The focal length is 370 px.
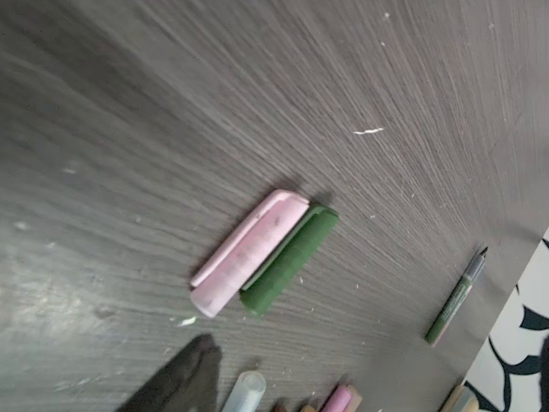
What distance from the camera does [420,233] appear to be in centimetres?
28.8

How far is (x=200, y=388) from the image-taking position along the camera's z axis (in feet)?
0.332

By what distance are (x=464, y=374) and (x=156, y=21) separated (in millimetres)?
773

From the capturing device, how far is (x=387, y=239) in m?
0.259

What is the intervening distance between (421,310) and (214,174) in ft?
0.983

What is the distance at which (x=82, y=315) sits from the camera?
0.498 feet

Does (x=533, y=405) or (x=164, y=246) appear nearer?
(x=164, y=246)

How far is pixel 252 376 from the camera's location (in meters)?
0.226

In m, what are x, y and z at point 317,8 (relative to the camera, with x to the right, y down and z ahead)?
(0.017, -0.073, 0.139)

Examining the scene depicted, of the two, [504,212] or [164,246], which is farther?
[504,212]

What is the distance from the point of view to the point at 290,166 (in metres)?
0.172

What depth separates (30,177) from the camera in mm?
121

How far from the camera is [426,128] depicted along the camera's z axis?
0.736 ft

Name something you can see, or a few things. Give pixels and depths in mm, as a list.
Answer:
- uncapped dark green pen (454, 299): 409 mm

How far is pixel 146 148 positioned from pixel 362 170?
11.5 centimetres

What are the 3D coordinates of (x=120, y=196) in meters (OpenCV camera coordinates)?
(-0.047, -0.004, 0.137)

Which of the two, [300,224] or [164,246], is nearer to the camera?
[164,246]

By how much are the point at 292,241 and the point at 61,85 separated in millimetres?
109
